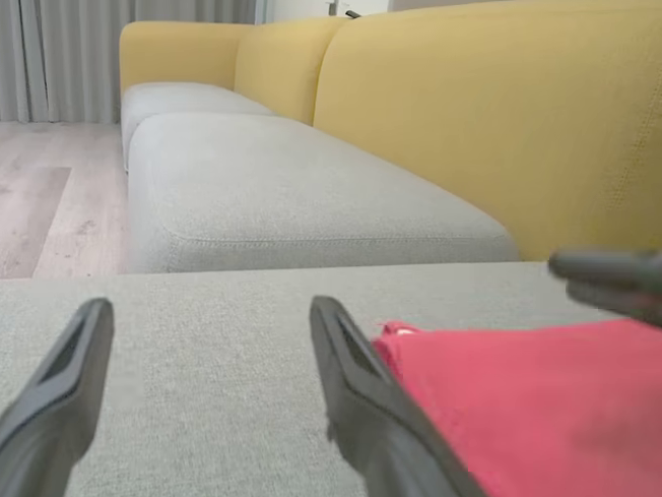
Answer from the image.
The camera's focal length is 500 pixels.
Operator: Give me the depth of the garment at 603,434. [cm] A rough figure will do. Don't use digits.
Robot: Twenty-four centimetres.
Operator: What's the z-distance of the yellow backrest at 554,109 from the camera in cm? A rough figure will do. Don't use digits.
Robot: Eighty-four centimetres.
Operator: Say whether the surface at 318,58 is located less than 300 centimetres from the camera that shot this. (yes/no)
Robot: Yes.
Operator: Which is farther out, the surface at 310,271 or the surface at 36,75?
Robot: The surface at 36,75.
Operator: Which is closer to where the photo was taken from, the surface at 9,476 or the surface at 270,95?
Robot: The surface at 9,476.
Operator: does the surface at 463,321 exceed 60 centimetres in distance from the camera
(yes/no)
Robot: No.
